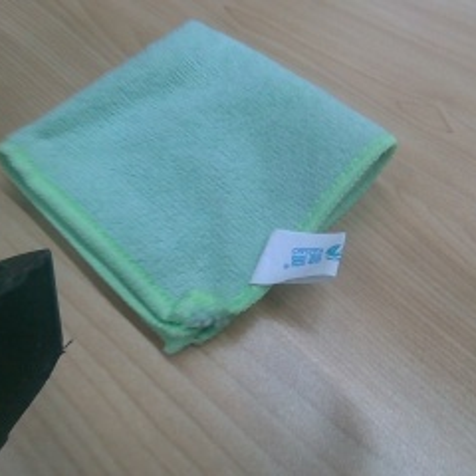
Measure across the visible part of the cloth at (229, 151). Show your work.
Physical span: about 11.8 cm
Edges: (96, 272), (306, 82)
Apparent span = sqrt((306 - 96)^2 + (272 - 82)^2) = 283 px
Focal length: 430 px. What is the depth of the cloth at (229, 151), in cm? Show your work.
Distance from the camera = focal length * physical span / apparent span = 430 * 11.8 / 283 = 17.9 cm
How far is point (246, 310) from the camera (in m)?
0.166
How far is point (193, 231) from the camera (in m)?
0.173
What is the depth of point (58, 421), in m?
0.146
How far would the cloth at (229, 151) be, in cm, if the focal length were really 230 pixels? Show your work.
Distance from the camera = focal length * physical span / apparent span = 230 * 11.8 / 283 = 9.6 cm
